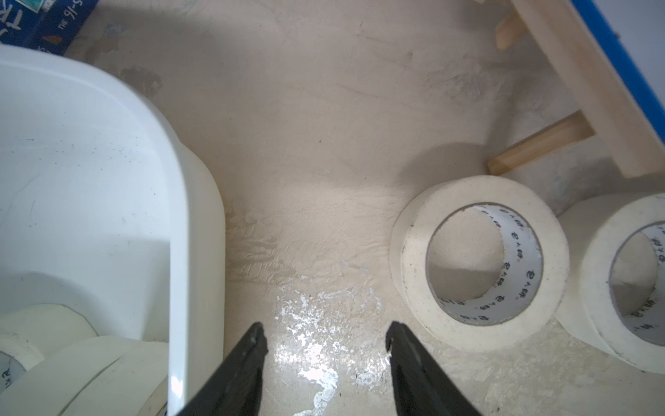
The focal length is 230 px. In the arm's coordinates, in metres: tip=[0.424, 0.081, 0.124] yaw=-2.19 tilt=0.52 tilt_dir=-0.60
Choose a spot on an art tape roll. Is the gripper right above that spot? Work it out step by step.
Art tape roll: at (488, 322)
Going straight down, the gripper lands at: (332, 276)
Gap right in the image: about 0.111 m
Gap up in the image: about -0.022 m
Image right, in the arm's axes = (cos(yaw), sin(yaw)) = (cos(-2.19), sin(-2.19)) = (-0.580, -0.814)
Image up, in the arm's axes = (-sin(yaw), cos(yaw)) = (0.814, -0.580)
Move = gap right * image right + gap up * image up = 0.111 * (-0.580, -0.814) + (-0.022) * (0.814, -0.580) = (-0.082, -0.078) m
New position = tip + move = (0.424, 0.081) + (-0.082, -0.078) = (0.342, 0.003) m
Distance to move = sqrt((-0.082)^2 + (-0.078)^2) = 0.113 m
Lined up (within 0.02 m)? 0.113 >= 0.02, so no
